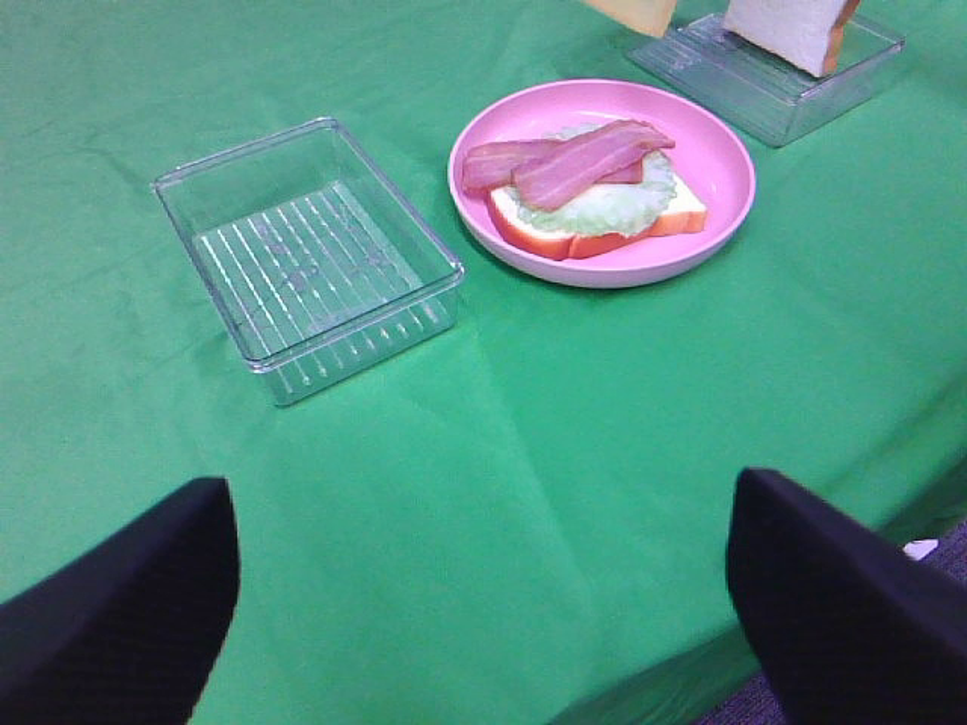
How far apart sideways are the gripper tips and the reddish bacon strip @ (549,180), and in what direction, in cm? Right 5.3 centimeters.
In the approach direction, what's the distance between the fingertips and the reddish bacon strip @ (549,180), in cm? 41.1 centimeters.
